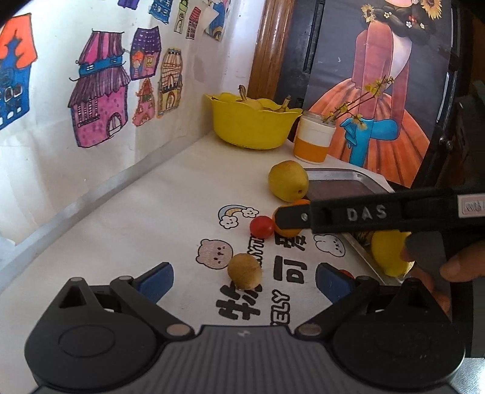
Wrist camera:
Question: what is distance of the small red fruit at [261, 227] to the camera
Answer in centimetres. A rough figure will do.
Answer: 22

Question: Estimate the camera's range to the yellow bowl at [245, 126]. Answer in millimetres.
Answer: 406

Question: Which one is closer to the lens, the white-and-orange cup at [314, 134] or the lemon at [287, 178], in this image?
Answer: lemon

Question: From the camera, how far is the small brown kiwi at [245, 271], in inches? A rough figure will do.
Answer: 6

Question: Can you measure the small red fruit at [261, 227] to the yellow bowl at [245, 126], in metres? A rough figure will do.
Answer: 0.26

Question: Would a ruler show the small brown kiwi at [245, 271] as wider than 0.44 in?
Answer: yes

